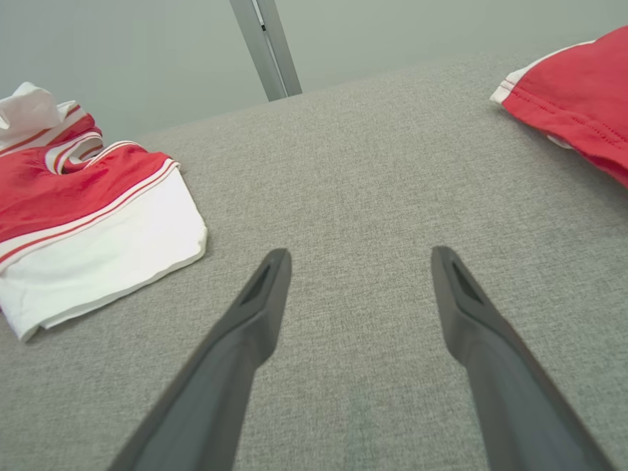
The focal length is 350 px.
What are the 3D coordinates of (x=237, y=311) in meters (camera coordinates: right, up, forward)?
(-0.018, -0.018, 0.086)

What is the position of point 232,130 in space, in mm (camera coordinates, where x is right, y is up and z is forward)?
(-79, 102, 347)

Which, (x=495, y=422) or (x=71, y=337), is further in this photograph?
(x=71, y=337)

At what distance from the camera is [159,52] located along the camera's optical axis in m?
0.623

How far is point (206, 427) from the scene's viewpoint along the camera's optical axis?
0.064 metres

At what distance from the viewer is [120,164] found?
1.010 feet

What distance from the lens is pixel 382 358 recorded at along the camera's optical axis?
15.2 centimetres

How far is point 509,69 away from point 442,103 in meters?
0.088

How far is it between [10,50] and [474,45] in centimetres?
81.4

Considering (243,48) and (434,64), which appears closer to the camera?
(434,64)

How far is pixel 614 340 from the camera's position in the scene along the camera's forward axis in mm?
130

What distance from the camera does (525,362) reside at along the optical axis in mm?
67

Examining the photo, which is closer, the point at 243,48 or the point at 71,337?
the point at 71,337

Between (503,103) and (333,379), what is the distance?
0.733 feet

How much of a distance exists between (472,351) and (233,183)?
225mm

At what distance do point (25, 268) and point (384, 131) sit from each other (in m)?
0.264

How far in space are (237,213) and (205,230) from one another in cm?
2.4

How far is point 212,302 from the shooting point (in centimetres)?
19.5

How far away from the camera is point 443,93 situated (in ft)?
0.968

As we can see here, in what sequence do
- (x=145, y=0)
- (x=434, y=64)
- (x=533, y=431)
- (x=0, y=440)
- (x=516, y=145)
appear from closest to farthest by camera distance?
(x=533, y=431), (x=0, y=440), (x=516, y=145), (x=434, y=64), (x=145, y=0)

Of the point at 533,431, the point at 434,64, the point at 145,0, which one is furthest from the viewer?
the point at 145,0

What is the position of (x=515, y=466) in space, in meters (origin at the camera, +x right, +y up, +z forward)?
(0.034, -0.040, 0.056)

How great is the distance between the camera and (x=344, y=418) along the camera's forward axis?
0.465 feet
